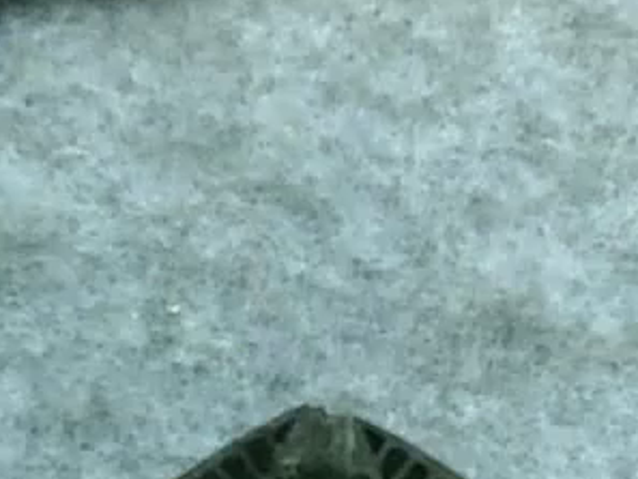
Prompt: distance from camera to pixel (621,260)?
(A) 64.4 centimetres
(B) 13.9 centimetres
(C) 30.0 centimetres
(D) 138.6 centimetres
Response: B

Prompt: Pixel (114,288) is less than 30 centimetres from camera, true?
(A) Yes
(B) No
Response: A

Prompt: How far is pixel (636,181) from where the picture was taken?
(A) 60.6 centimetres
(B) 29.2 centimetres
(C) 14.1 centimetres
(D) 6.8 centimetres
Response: C

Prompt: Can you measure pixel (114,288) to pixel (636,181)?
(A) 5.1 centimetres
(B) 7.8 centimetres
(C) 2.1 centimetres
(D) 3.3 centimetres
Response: B

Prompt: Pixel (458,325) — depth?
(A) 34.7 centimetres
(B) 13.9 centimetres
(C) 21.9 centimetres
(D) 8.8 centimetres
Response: B

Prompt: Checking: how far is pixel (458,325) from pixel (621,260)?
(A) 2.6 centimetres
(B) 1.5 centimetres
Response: A

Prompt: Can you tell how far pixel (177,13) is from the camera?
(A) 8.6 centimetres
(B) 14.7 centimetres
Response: B

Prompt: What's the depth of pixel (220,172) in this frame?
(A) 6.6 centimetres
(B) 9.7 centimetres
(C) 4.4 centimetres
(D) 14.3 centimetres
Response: D

